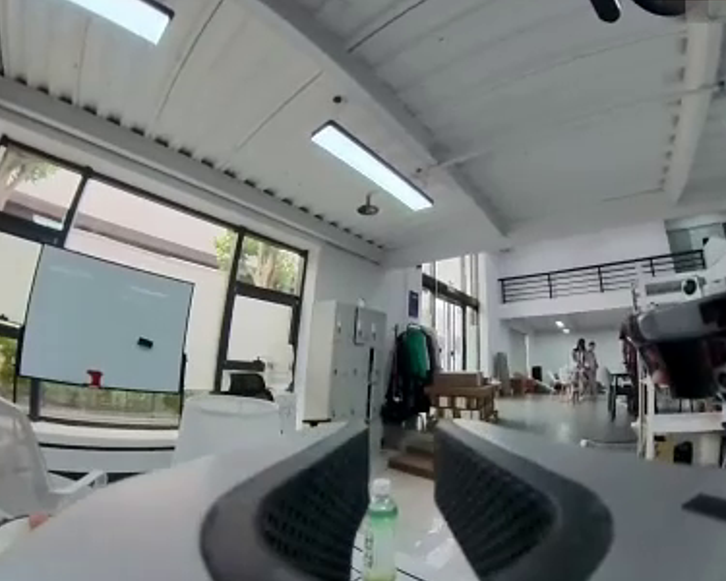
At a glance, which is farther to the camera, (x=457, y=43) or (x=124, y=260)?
(x=124, y=260)

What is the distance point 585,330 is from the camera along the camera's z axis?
5375 mm

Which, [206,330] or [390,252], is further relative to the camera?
[390,252]

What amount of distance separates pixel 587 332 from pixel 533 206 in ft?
14.465

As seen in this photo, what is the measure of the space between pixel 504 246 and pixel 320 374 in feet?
8.629

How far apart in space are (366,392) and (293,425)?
96.4 centimetres

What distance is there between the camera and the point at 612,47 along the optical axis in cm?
98.3

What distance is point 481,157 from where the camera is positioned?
7.194 feet

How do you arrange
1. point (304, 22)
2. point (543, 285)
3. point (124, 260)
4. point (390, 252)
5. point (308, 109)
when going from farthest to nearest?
point (543, 285), point (390, 252), point (124, 260), point (308, 109), point (304, 22)

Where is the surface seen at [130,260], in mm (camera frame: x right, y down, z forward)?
(-2209, -267, 2405)

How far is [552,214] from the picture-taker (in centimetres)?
287.0

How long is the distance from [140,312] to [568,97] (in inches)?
132.73

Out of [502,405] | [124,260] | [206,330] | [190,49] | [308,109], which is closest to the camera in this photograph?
[190,49]

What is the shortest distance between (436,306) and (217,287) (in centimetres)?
391.8

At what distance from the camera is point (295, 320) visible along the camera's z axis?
362.3 centimetres

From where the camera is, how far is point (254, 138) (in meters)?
2.211

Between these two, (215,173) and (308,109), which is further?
(215,173)

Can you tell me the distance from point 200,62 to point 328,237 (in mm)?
2441

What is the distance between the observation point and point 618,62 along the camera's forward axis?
3.499ft

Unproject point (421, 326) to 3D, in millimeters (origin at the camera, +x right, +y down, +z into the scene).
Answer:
(942, 591, 4674)

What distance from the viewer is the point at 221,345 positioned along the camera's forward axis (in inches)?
115.26

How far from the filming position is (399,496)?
2.335 metres

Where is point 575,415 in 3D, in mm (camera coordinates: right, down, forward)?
(3284, 2003, 3694)
